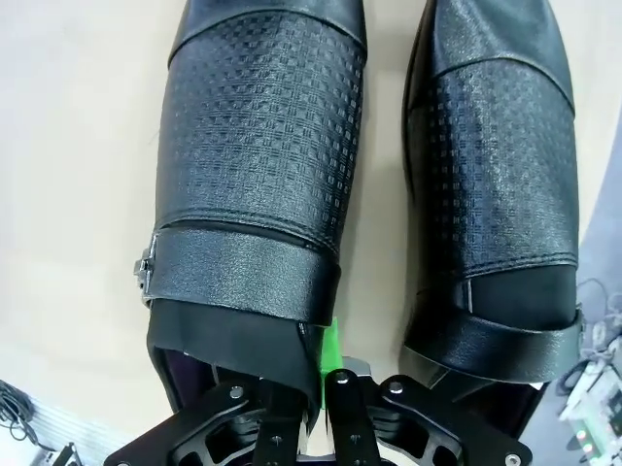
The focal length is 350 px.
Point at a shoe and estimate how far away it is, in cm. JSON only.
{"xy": [238, 267], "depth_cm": 9.8}
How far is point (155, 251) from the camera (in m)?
0.105
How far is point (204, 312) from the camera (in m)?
0.097
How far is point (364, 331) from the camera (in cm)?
21.3
